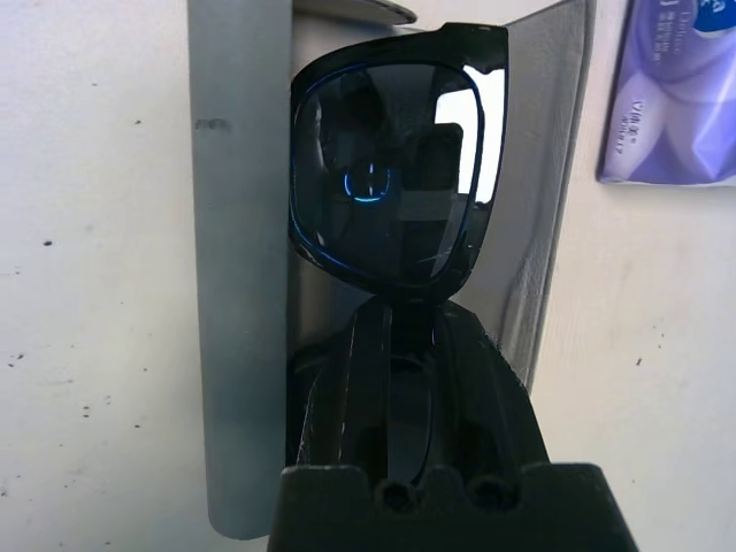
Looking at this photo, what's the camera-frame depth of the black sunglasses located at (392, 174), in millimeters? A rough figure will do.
104

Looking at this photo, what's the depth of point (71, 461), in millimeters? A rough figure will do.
128

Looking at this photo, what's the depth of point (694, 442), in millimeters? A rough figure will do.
275

